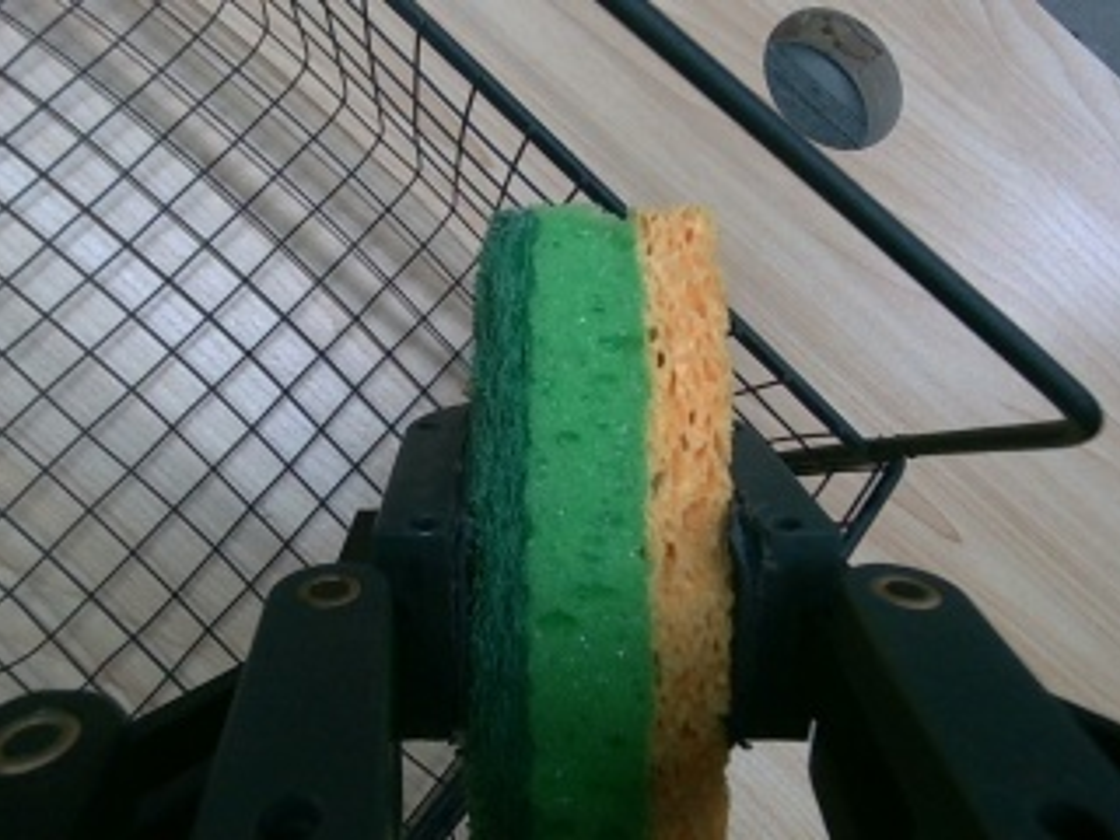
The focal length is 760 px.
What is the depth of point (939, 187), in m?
0.24
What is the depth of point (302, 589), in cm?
7.2
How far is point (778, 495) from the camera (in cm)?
7.9
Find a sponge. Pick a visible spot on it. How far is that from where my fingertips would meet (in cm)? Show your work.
Where the fingertips would meet: at (569, 463), depth ≈ 11.2 cm
Sponge: at (600, 509), depth ≈ 7.1 cm
Forward = object depth − fingertip depth = 7.1 − 11.2 = -4.1 cm
Right of the fingertips ≈ 0.0 cm
Down from the fingertips ≈ 0.2 cm
Straight-line distance = √(forward² + right² + down²) = √((-4.1)² + 0.0² + 0.2²) = 4.1 cm
